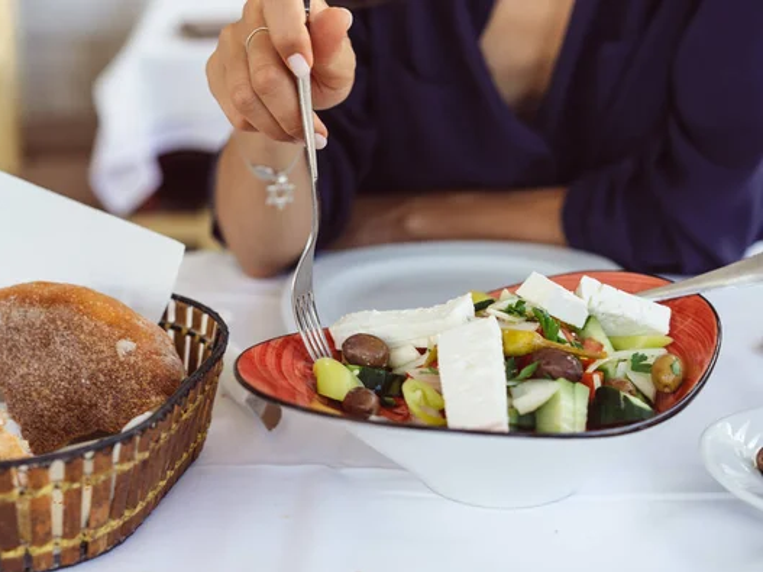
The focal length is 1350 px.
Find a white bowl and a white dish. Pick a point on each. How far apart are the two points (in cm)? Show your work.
White bowl: at (482, 449), depth ≈ 65.2 cm
White dish: at (429, 274), depth ≈ 100.4 cm
Offset across the image ≈ 8.8 cm
Depth offset = 100.4 - 65.2 = 35.2 cm
Distance = sqrt(offset across the image^2 + depth offset^2) = sqrt(8.8^2 + 35.2^2) = 36.3 cm
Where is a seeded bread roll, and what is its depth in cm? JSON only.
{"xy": [73, 361], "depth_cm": 72.1}
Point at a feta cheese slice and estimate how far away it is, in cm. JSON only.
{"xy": [404, 323], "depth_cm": 73.4}
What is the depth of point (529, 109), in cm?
125.2
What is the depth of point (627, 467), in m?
0.75
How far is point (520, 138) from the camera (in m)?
1.19
